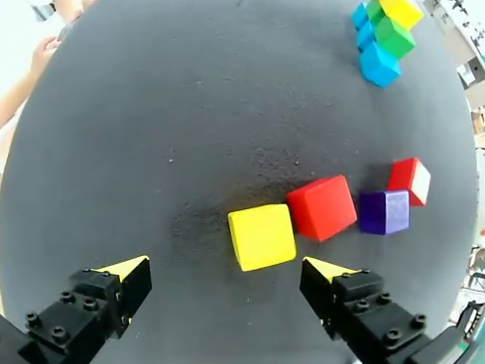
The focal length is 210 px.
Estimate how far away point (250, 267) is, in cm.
10.1
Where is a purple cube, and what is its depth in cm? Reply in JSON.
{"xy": [384, 209], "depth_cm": 11.0}
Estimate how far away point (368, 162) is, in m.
0.14
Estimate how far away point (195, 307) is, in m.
0.12
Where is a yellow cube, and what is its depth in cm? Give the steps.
Position in the image: (262, 234)
Edge pixels: (233, 242), (292, 231)
Size in pixels = √((292 - 233)² + (242 - 231)²) = 60 px
True size ≈ 3.1 cm
Depth = focal length × true size / size in pixels = 210 × 3.1 / 60 = 10.8 cm
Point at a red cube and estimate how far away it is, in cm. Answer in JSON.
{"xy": [321, 206], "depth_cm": 10.6}
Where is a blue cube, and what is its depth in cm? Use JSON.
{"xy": [379, 65], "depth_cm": 12.5}
